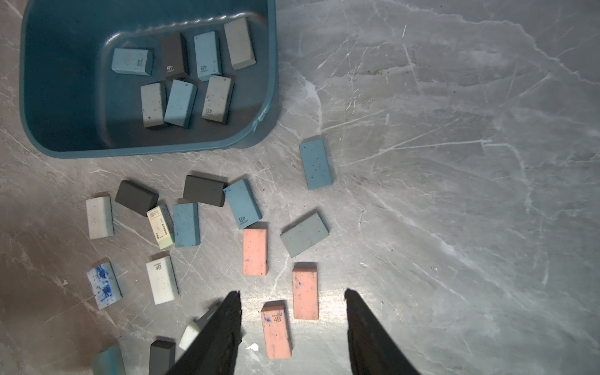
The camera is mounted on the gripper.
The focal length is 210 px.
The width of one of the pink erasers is 0.025 meters.
